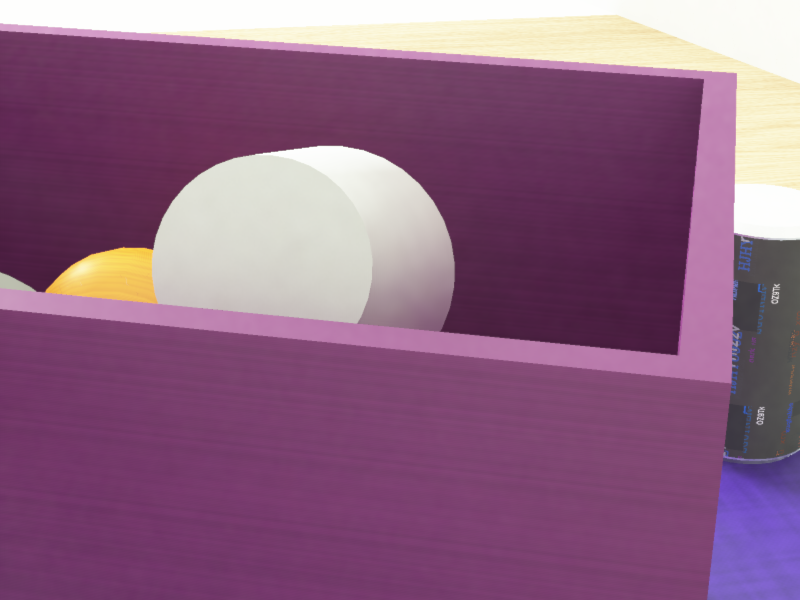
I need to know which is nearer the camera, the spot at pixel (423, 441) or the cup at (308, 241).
The spot at pixel (423, 441).
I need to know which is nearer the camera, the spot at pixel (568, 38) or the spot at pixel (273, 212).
The spot at pixel (273, 212).
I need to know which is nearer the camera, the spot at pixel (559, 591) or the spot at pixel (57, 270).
The spot at pixel (559, 591).
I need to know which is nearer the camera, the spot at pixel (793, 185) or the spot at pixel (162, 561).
The spot at pixel (162, 561).
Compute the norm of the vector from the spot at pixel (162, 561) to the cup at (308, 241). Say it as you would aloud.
Ninety-three millimetres.
